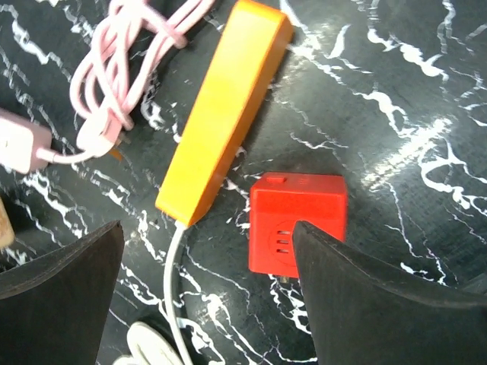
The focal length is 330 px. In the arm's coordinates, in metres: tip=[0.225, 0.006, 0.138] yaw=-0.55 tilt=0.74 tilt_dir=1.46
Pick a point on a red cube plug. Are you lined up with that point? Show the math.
Red cube plug: at (292, 198)
Where the gripper would land if it went straight down: (247, 191)
Offset right in the picture ≈ 0.029 m
Offset up in the picture ≈ -0.002 m
Picture right, in the arm's axes = (cos(yaw), sin(yaw)) = (cos(-0.55), sin(-0.55)) = (0.853, -0.523)
Picture up, in the arm's axes = (-sin(yaw), cos(yaw)) = (0.523, 0.853)
Move = offset right * picture right + offset up * picture up = 0.029 * (0.853, -0.523) + (-0.002) * (0.523, 0.853) = (0.024, -0.017) m
Target = tip + move = (0.225, 0.006) + (0.024, -0.017) = (0.249, -0.011) m
Length of the move = sqrt(0.024^2 + (-0.017)^2) = 0.029 m
Lined up (within 0.02 m)? 0.029 >= 0.02, so no
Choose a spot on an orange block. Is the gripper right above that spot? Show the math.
Orange block: at (259, 30)
Where the gripper would land if it went straight down: (247, 191)
Offset right in the picture ≈ 0.004 m
Offset up in the picture ≈ 0.100 m
Picture right, in the arm's axes = (cos(yaw), sin(yaw)) = (cos(-0.55), sin(-0.55)) = (0.853, -0.523)
Picture up, in the arm's axes = (-sin(yaw), cos(yaw)) = (0.523, 0.853)
Move = offset right * picture right + offset up * picture up = 0.004 * (0.853, -0.523) + 0.100 * (0.523, 0.853) = (0.056, 0.083) m
Target = tip + move = (0.225, 0.006) + (0.056, 0.083) = (0.281, 0.089) m
Length of the move = sqrt(0.056^2 + 0.083^2) = 0.100 m
Lined up (within 0.02 m)? 0.100 >= 0.02, so no
